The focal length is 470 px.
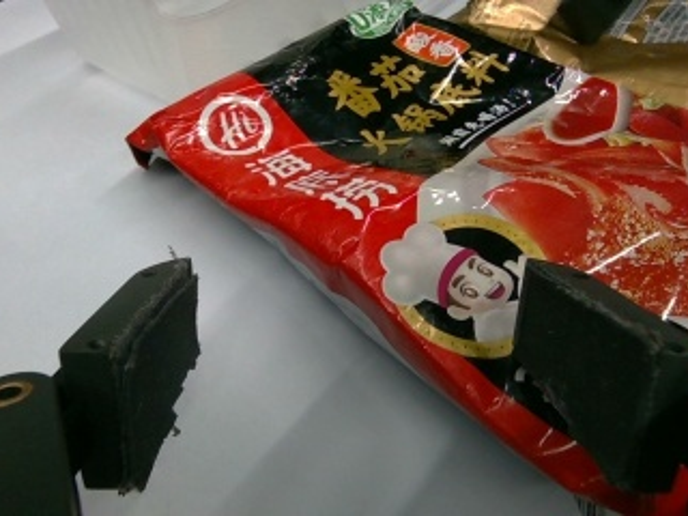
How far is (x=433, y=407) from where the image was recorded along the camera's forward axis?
0.429 feet

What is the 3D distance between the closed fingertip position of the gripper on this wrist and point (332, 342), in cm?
3.6

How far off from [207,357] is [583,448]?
0.344 feet

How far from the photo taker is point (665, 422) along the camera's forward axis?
66 millimetres

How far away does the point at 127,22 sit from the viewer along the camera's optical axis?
19.2cm

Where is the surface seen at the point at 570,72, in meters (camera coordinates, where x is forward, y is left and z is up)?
(0.186, -0.088, 0.072)

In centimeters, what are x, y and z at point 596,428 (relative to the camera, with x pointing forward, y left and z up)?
(7.4, -3.9, -2.6)

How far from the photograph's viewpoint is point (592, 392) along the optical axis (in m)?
0.074

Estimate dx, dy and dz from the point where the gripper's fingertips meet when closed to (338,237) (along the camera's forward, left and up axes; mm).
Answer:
(11, 4, 13)

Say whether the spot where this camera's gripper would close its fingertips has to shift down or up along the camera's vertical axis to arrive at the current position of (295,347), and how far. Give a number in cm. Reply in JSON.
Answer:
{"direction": "down", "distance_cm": 2.0}

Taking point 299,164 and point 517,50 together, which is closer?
point 299,164

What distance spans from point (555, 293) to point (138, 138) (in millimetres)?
155

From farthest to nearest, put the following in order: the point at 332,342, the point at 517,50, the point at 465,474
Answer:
1. the point at 517,50
2. the point at 332,342
3. the point at 465,474

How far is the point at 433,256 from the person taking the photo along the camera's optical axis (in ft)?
0.392

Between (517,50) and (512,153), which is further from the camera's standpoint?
(517,50)

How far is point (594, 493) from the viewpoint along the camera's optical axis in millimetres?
78

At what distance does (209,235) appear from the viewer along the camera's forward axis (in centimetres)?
17.5

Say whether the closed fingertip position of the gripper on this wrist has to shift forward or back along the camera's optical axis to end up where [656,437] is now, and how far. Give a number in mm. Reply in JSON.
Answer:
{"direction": "back", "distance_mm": 48}

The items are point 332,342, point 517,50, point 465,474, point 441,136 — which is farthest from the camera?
point 517,50

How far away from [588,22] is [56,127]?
0.249m

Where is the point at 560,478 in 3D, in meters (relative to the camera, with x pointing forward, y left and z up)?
(0.088, -0.040, -0.041)

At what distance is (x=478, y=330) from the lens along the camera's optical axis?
0.357 feet

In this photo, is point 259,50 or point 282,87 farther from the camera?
point 259,50

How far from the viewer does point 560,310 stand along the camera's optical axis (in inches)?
3.16

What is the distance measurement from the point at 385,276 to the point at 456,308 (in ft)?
0.061

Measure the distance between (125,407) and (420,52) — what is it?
0.189 m
